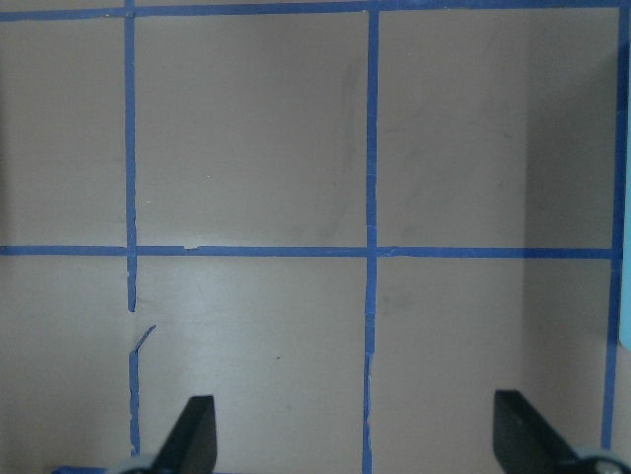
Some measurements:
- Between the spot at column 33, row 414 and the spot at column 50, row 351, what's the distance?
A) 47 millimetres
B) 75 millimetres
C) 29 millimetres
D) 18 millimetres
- B
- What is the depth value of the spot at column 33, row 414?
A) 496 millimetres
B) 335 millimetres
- A
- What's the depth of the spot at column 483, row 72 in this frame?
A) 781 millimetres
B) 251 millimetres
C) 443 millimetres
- C
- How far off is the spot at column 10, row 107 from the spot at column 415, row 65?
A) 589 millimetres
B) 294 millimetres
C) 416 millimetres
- C
